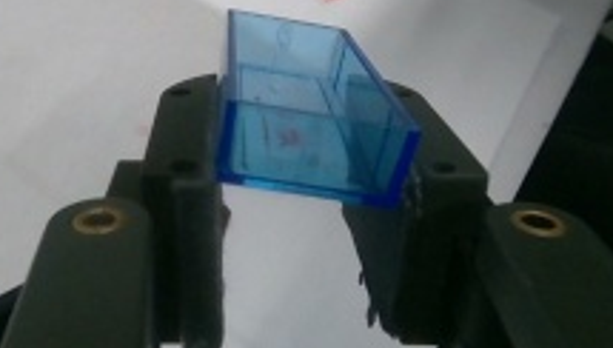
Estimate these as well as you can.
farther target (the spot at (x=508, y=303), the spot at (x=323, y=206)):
spot at (x=323, y=206)
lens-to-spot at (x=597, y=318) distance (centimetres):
6.6
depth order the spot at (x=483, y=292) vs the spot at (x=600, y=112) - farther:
spot at (x=600, y=112)
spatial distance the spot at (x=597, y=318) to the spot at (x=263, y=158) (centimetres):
4.6
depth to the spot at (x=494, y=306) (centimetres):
8.1
